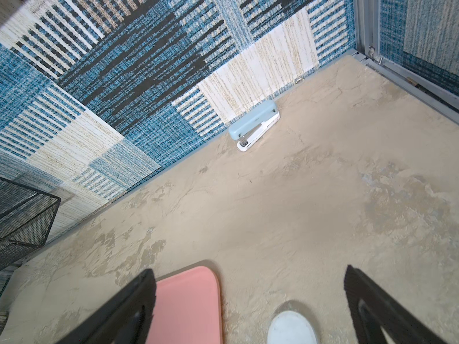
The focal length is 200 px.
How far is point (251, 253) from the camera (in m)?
0.283
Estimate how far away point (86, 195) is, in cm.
55.3
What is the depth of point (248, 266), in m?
0.275
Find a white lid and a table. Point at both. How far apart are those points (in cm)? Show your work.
White lid: at (293, 329), depth ≈ 20.9 cm
Table: at (308, 195), depth ≈ 28.9 cm
Gap in the image plane ≈ 13.2 cm
Depth gap = 28.9 - 20.9 = 8.0 cm
Distance = √(gap in the image plane² + depth gap²) = √(13.2² + 8.0²) = 15.4 cm
